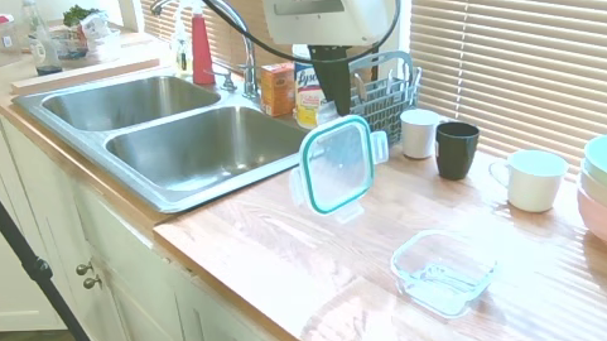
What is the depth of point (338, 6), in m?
0.558
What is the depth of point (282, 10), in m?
0.643
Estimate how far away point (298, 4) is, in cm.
61.1
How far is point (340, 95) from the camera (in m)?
0.649
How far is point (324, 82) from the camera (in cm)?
65.5
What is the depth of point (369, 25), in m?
0.543
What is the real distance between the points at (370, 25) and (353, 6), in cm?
2.7
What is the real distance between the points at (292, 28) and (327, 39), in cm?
7.0
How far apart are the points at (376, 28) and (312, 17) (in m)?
0.094
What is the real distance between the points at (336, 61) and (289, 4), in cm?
9.4
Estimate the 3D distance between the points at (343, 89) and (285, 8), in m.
0.126
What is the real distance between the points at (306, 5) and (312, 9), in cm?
1.2
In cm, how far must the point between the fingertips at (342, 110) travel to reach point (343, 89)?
3.5
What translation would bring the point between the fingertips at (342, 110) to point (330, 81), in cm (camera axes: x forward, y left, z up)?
-2.9, 1.6, 3.3
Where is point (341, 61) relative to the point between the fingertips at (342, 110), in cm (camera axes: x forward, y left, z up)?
-4.6, 0.1, 5.5
